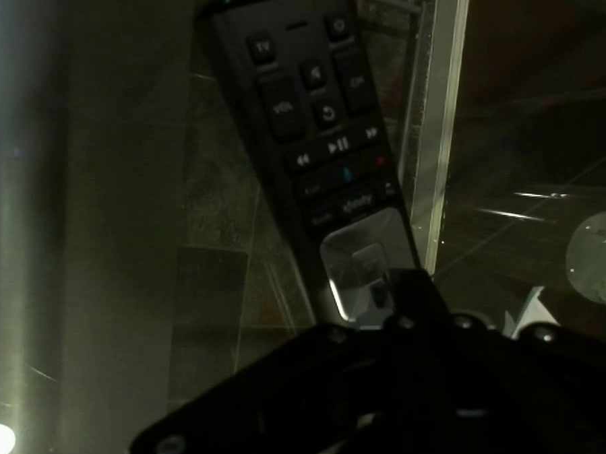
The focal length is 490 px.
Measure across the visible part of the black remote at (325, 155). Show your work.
Actual size: about 4.6 cm
Endpoints: (257, 173), (387, 140)
Size in pixels = sqrt((387 - 257)^2 + (173 - 140)^2) = 134 px
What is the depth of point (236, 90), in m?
0.149
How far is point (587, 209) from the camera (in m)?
0.275
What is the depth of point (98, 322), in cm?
17.2
